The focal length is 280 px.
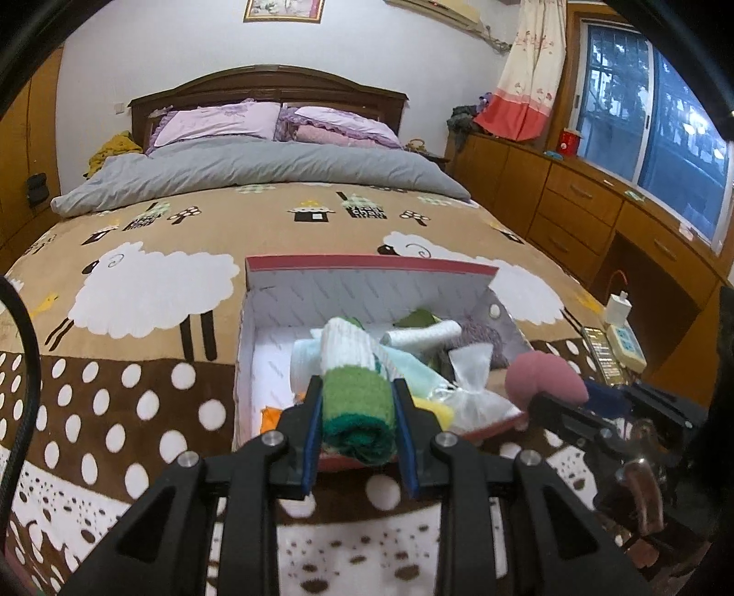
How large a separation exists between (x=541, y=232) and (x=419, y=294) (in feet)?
4.894

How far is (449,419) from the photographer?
0.620ft

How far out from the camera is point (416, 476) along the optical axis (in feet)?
0.227

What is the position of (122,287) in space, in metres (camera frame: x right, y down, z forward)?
(-0.361, -0.041, 0.324)

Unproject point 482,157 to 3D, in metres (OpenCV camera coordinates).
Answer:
(0.920, -1.126, 1.644)

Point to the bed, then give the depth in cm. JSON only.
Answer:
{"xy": [152, 366], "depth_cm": 22.8}

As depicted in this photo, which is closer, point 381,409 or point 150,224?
point 381,409

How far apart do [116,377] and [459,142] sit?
2.409m

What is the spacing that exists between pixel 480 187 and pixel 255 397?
6.718ft

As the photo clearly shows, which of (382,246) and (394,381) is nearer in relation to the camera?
(394,381)

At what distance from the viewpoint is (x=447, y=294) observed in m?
0.317

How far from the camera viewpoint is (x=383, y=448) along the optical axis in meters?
0.102

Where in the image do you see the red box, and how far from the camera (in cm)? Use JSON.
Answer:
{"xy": [367, 265], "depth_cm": 26.8}

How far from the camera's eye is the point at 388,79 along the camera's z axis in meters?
1.583

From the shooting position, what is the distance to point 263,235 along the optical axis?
0.492m

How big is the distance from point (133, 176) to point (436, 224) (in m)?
1.049

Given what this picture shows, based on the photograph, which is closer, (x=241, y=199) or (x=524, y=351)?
(x=524, y=351)

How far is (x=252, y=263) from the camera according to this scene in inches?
9.37

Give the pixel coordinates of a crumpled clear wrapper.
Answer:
(472, 380)

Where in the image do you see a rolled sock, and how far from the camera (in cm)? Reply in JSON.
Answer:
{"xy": [355, 388], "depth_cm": 10.1}

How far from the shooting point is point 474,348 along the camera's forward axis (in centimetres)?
22.4
